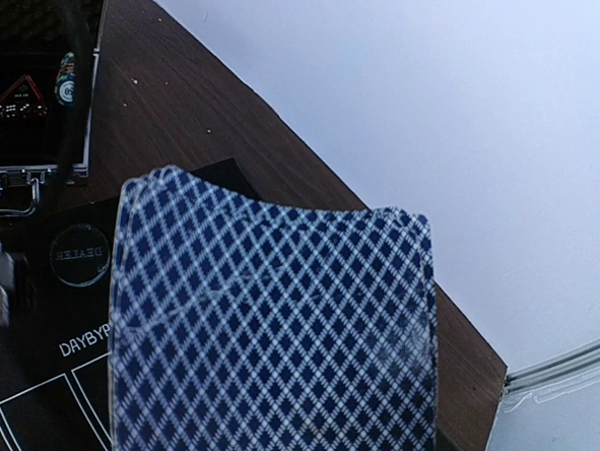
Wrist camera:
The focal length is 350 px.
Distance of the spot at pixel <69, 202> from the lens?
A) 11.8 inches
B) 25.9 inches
A

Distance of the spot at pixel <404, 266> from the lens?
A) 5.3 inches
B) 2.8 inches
B

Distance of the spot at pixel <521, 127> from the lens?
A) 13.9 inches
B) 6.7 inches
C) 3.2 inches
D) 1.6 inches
A

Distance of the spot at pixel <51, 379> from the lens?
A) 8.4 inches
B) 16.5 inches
A

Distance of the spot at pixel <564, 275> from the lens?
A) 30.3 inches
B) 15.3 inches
B

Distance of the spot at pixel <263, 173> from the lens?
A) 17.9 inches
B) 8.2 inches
A

